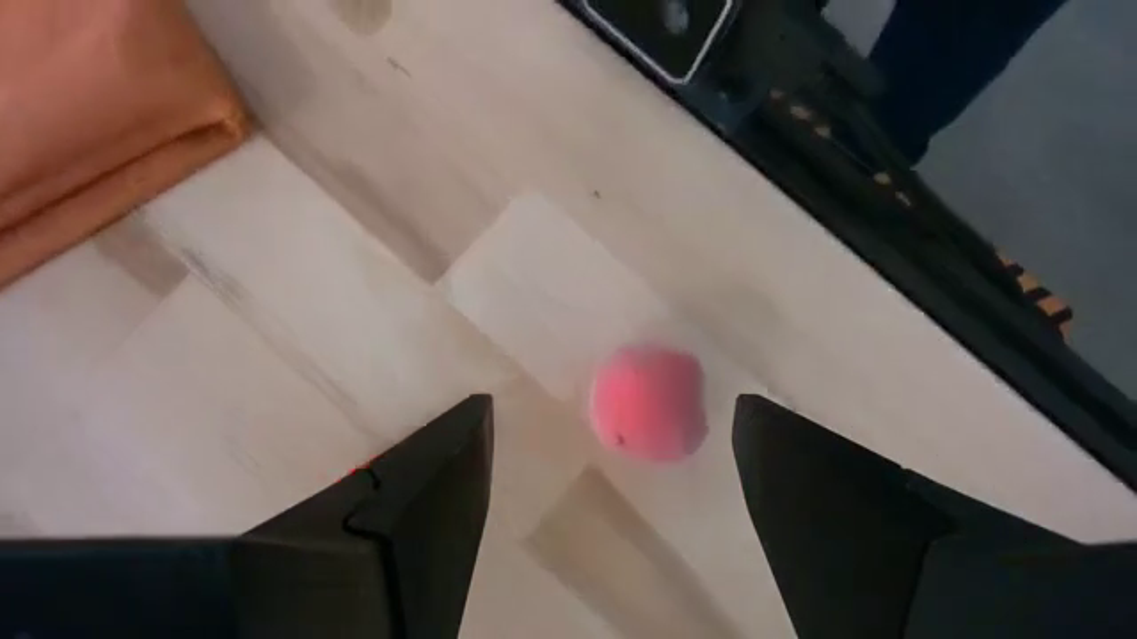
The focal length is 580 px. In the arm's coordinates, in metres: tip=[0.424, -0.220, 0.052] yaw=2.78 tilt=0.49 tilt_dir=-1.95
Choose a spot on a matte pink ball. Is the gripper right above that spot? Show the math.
Matte pink ball: at (649, 419)
Going straight down, the gripper lands at: (609, 419)
Error right in the image ≈ 0.010 m
Error up in the image ≈ 0.001 m
Image right, in the arm's axes = (cos(yaw), sin(yaw)) = (cos(2.78), sin(2.78)) = (-0.935, 0.354)
Image up, in the arm's axes = (-sin(yaw), cos(yaw)) = (-0.354, -0.935)
Move = error right × image right + error up × image up = 0.010 × (-0.935, 0.354) + 0.001 × (-0.354, -0.935) = (-0.010, 0.003) m
Target = tip + move = (0.424, -0.220) + (-0.010, 0.003) = (0.414, -0.217) m
Distance to move = √((-0.010)² + 0.003²) = 0.010 m
Lined up (within 0.02 m)? 0.010 < 0.02, so yes
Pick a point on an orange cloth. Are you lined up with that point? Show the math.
Orange cloth: at (119, 103)
Going straight down, the gripper lands at: (609, 419)
Error right in the image ≈ -0.137 m
Error up in the image ≈ 0.088 m
Image right, in the arm's axes = (cos(yaw), sin(yaw)) = (cos(2.78), sin(2.78)) = (-0.935, 0.354)
Image up, in the arm's axes = (-sin(yaw), cos(yaw)) = (-0.354, -0.935)
Move = error right × image right + error up × image up = -0.137 × (-0.935, 0.354) + 0.088 × (-0.354, -0.935) = (0.097, -0.131) m
Target = tip + move = (0.424, -0.220) + (0.097, -0.131) = (0.521, -0.351) m
Distance to move = √(0.097² + (-0.131)²) = 0.163 m
Lined up (within 0.02 m)? 0.163 ≥ 0.02, so no
